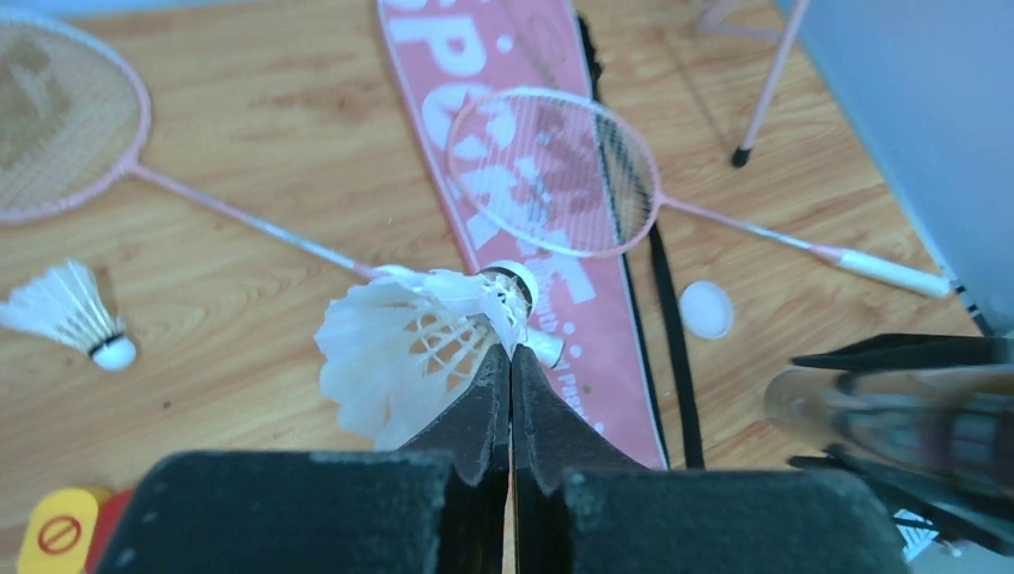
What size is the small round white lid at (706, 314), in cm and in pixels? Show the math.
Real span: about 6.7 cm
Opposite edges: (706, 281), (706, 339)
Apparent span = 339 - 281 = 58 px
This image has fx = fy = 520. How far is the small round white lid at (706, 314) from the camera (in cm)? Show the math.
Depth = focal length * real span / apparent span = 520 * 6.7 / 58 = 60.1 cm
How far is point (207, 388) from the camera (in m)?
0.43
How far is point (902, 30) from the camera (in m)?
0.72
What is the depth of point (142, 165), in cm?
46.9
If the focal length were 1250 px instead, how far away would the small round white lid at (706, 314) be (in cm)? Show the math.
Depth = focal length * real span / apparent span = 1250 * 6.7 / 58 = 144.4 cm
